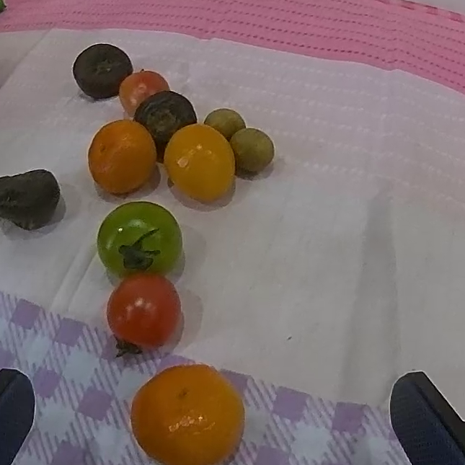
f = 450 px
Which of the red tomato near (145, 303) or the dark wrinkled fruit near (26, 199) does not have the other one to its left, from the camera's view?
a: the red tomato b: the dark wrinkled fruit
b: the dark wrinkled fruit

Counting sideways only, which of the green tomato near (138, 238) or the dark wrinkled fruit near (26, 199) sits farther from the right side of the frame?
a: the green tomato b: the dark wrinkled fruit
b: the dark wrinkled fruit

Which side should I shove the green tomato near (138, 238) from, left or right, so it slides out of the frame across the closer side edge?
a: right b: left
a: right

